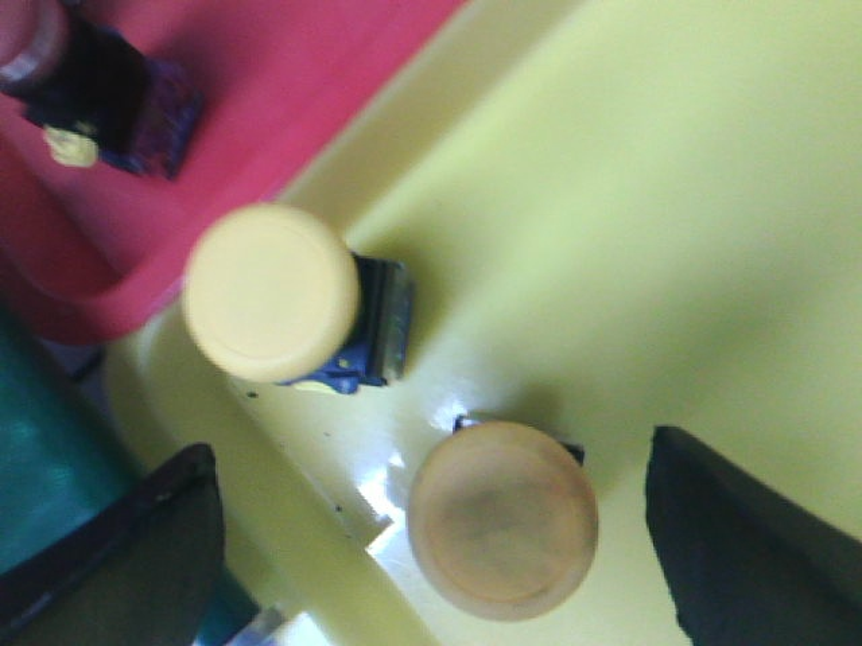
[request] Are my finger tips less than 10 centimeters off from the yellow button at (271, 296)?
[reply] yes
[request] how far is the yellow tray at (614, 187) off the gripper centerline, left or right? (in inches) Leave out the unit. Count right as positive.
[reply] 2.2
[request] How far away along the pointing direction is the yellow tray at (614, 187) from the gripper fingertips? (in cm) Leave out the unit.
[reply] 11.1
